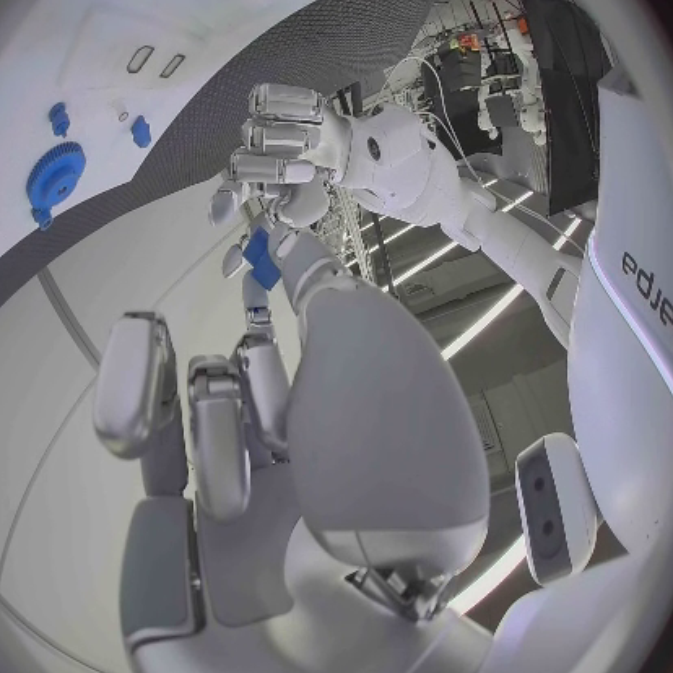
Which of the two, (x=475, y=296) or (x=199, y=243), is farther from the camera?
(x=475, y=296)

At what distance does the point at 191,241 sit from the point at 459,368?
3102mm

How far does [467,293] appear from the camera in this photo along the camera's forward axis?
11.294ft

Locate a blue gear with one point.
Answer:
(47, 181)

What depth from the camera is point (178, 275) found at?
0.901 metres

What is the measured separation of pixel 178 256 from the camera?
893 mm

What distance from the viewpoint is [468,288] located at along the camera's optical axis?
3410mm

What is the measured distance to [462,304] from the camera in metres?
3.353

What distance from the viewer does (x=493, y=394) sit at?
2.336 metres

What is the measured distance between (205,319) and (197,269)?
0.228 m

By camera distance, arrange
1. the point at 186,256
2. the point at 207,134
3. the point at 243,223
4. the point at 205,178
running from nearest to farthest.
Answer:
the point at 207,134, the point at 205,178, the point at 186,256, the point at 243,223

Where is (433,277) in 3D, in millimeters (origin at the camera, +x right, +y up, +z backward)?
(1719, 821, -3664)

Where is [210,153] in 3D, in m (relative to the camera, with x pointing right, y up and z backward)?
(-0.273, 0.332, -0.372)

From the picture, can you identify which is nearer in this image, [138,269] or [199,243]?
[138,269]

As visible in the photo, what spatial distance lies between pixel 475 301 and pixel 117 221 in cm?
416.5

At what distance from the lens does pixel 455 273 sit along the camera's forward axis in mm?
3464

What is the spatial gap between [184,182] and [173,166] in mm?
158

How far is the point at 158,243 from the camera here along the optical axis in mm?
800
